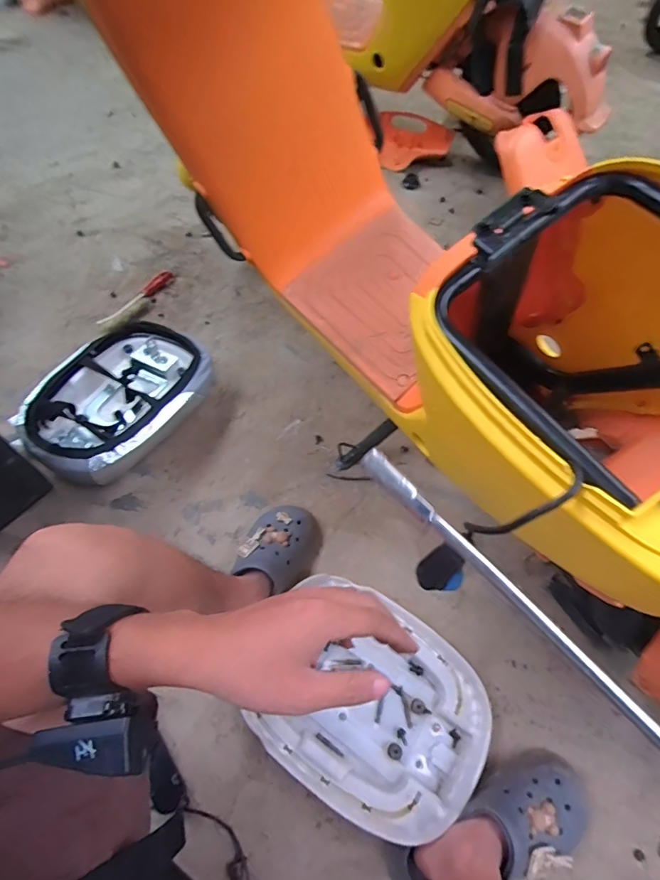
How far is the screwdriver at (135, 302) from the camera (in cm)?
109.9
